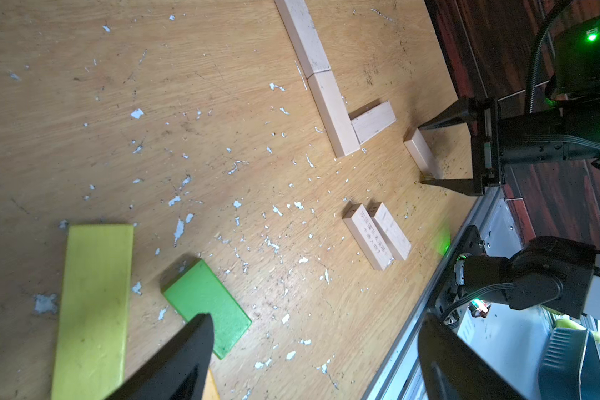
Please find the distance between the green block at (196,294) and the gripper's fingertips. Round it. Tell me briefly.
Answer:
Close to 0.10 metres.
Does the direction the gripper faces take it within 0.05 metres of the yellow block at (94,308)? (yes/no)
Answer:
no
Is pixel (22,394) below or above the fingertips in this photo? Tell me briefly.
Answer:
In the photo, pixel (22,394) is below the fingertips.
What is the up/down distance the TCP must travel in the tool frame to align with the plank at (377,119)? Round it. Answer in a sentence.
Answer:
You need 0.02 metres up.
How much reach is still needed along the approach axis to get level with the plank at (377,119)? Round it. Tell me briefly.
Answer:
0.26 metres or so.
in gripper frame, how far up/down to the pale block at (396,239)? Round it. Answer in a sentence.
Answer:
The gripper's vertical error to the pale block at (396,239), expressed in its own frame, is 0.10 metres down.
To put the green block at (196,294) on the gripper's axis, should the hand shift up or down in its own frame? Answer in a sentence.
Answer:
For pointing at the green block at (196,294), the required vertical shift in the gripper's frame is down.
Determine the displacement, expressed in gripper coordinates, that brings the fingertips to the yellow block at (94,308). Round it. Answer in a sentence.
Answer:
It's 0.12 metres left, 0.03 metres down and 0.03 metres forward.
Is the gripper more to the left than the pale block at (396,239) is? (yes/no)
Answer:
yes
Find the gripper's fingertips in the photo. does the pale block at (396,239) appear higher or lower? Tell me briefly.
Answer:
In the photo, the pale block at (396,239) appears higher than the gripper's fingertips.
